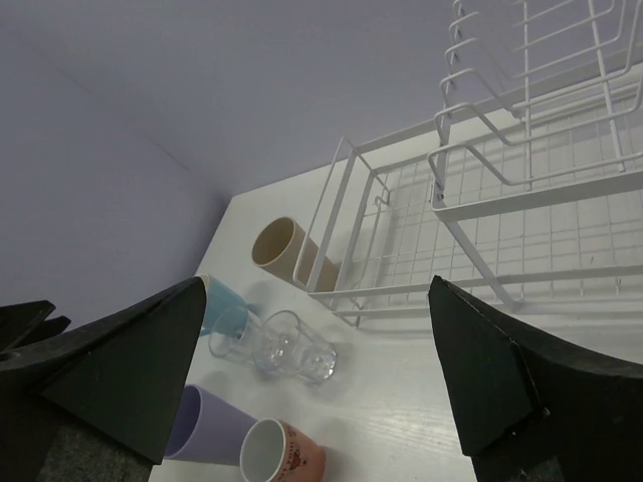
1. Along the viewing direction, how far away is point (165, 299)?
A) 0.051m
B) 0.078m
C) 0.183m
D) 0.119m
D) 0.119m
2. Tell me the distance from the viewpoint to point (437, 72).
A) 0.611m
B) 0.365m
A) 0.611m
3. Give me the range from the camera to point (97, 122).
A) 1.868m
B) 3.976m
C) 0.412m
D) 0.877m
D) 0.877m
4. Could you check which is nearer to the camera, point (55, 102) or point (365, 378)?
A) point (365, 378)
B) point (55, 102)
A) point (365, 378)
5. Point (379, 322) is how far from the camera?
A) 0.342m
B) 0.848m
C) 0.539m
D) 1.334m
C) 0.539m
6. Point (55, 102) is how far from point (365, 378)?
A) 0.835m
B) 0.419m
A) 0.835m
